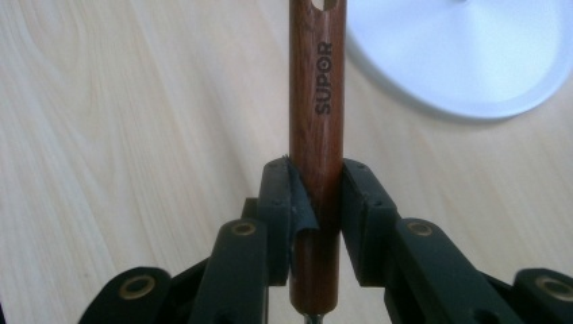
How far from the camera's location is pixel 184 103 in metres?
0.19

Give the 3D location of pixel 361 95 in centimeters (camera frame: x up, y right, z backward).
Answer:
(4.7, 5.3, -20.7)

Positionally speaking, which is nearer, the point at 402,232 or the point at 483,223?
the point at 402,232

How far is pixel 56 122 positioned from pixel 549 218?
1.095ft

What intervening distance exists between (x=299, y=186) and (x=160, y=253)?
0.12 m

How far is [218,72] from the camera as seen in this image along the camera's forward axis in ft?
0.64

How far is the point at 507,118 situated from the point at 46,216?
12.44 inches

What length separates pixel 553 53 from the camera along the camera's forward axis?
0.24m

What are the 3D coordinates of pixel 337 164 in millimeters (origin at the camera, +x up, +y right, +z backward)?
(-1, 16, -93)

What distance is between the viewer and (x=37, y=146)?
167 mm

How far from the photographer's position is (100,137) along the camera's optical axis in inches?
6.84

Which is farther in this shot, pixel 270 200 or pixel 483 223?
pixel 483 223

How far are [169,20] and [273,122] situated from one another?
0.10 m

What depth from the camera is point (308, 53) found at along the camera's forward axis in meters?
0.09

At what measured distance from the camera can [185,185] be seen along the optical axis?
176 mm

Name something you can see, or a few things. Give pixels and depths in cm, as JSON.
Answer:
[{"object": "wooden handle", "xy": [318, 127], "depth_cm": 9.0}]

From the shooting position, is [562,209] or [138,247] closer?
[138,247]

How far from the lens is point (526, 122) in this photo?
8.93 inches
